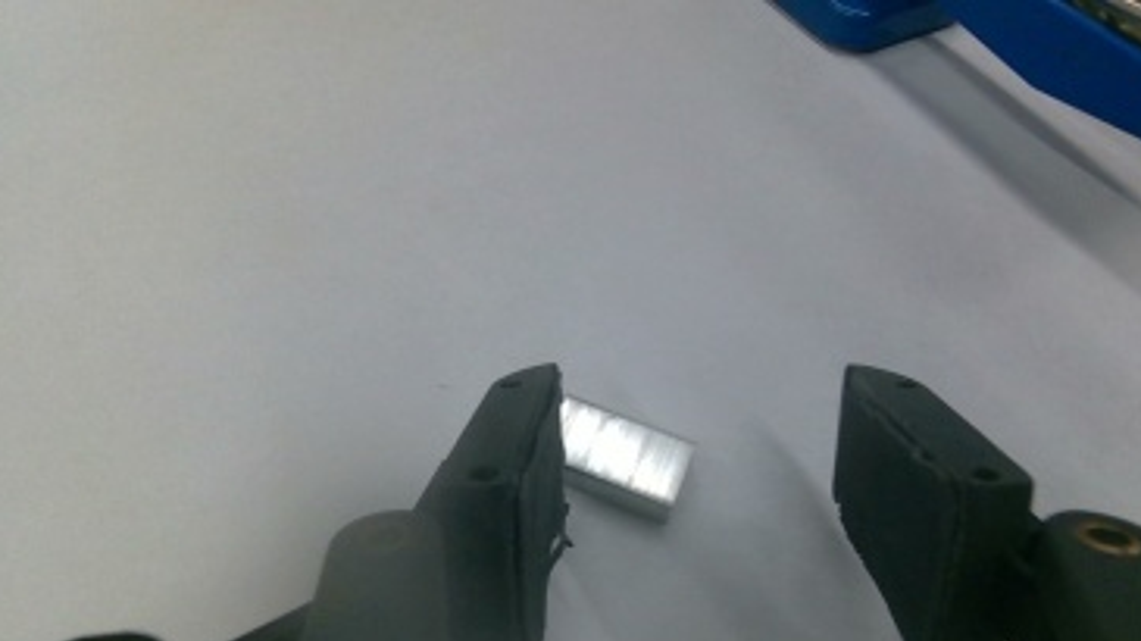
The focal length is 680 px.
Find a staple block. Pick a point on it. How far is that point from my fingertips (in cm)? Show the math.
Where the fingertips would meet: at (693, 414), depth ≈ 11.2 cm
Staple block: at (629, 458), depth ≈ 11.4 cm
Ahead = object depth − fingertip depth = 11.4 − 11.2 = 0.2 cm
Right of the fingertips ≈ -1.0 cm
Down from the fingertips ≈ 0.7 cm
Total distance = √(ahead² + right² + down²) = √(0.2² + (-1.0)² + 0.7²) = 1.2 cm
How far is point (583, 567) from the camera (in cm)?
10.9
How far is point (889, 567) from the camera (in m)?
0.081
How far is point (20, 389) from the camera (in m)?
0.123
